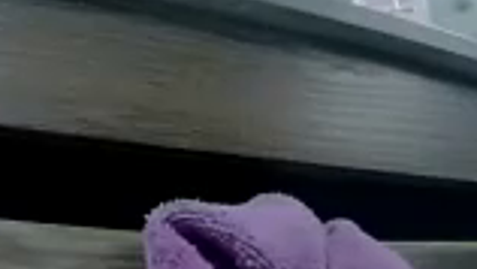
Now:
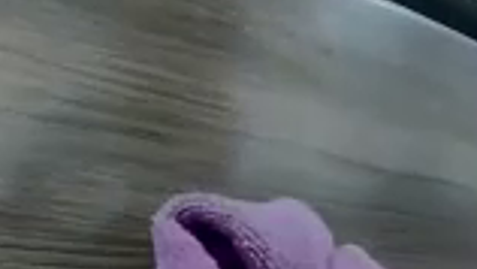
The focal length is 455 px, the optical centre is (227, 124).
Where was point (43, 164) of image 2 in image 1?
out of view
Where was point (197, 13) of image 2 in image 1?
out of view
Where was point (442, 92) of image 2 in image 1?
out of view
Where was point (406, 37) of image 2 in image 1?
out of view
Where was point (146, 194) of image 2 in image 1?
out of view
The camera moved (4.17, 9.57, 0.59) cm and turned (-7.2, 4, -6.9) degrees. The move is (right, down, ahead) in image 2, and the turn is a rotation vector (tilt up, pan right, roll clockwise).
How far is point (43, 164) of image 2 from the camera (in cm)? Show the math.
In image 1: out of view, so can't triangulate
Estimated depth: about 11.8 cm
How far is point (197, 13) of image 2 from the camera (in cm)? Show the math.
In image 1: out of view, so can't triangulate
Estimated depth: about 14.7 cm
